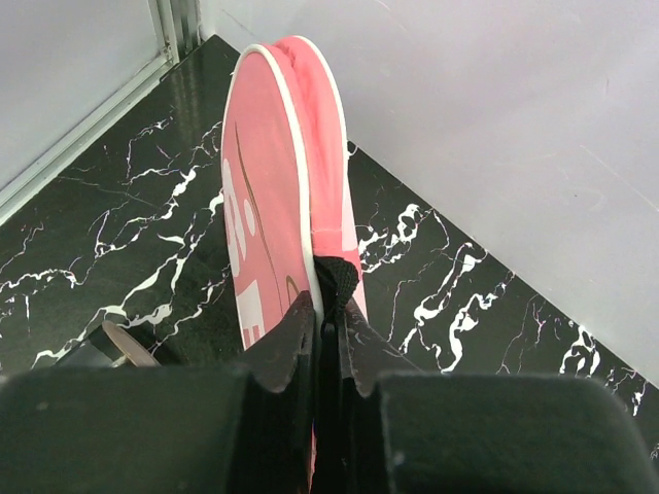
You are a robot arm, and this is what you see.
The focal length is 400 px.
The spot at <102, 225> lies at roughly 337 mm from the camera.
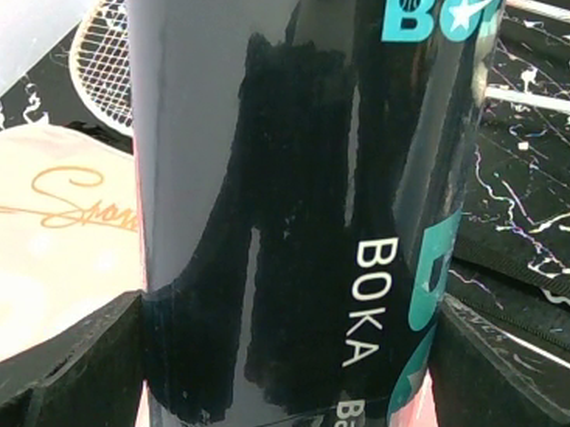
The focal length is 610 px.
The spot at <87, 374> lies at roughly 104 mm from the camera.
